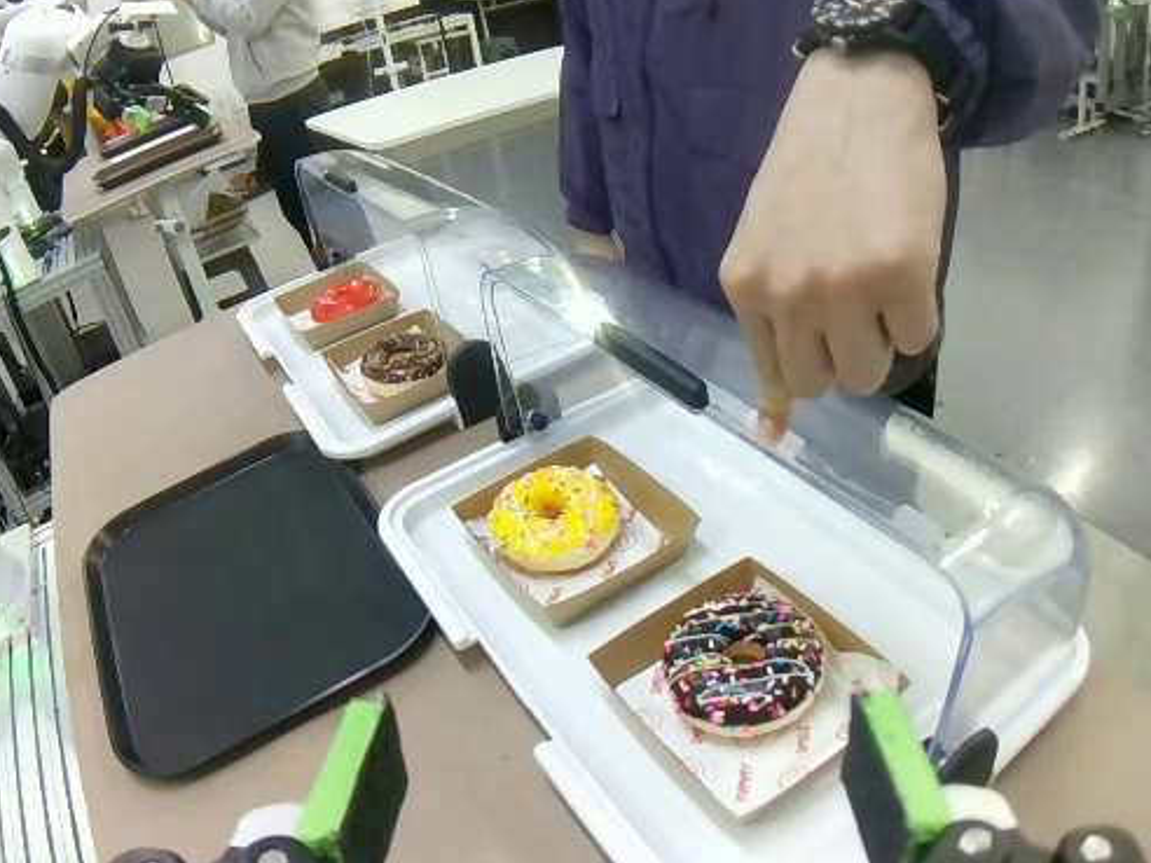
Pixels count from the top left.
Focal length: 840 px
depth from camera for the donut located at (742, 658)
Answer:
approx. 18.3 inches
What's the actual width across the donut located at (742, 658)?
Answer:
approx. 3.6 inches
